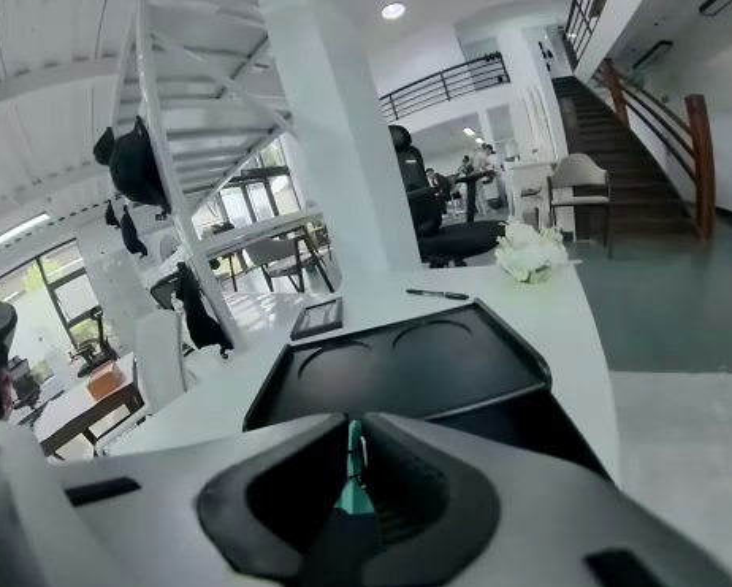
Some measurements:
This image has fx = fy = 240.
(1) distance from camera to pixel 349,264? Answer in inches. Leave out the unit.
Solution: 33
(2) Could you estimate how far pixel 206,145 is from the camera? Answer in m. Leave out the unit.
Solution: 0.78
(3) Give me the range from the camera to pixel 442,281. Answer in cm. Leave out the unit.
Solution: 54
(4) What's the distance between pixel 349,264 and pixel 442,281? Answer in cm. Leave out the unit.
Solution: 38
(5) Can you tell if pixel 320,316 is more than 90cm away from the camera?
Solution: No
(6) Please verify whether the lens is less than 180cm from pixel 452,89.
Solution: No
